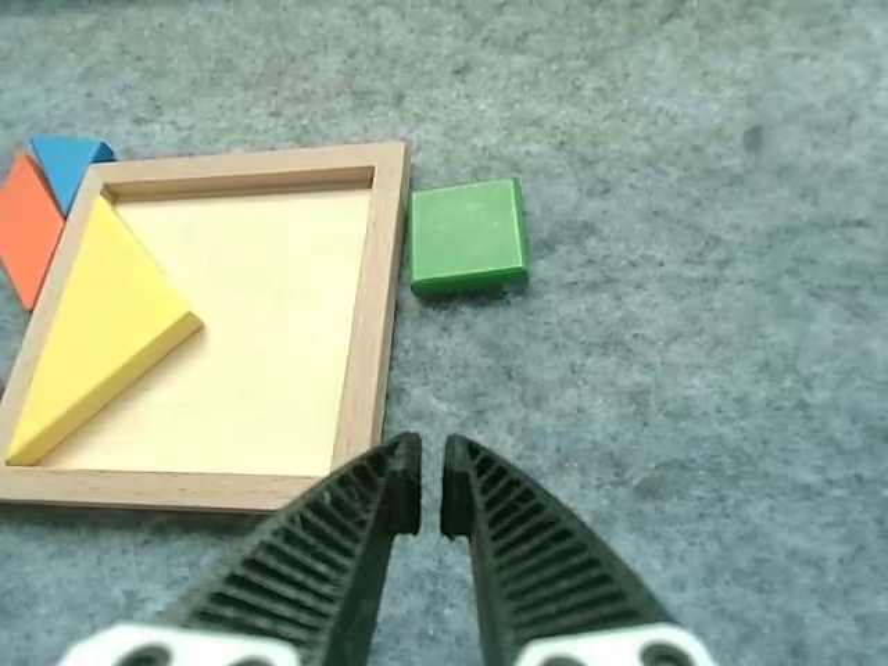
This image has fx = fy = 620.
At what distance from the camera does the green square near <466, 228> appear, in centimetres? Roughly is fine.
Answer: 19
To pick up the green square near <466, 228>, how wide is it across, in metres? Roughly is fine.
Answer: 0.03
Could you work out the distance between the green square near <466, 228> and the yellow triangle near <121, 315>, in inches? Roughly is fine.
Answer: 4
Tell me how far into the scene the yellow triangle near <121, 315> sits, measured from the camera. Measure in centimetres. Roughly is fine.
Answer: 19
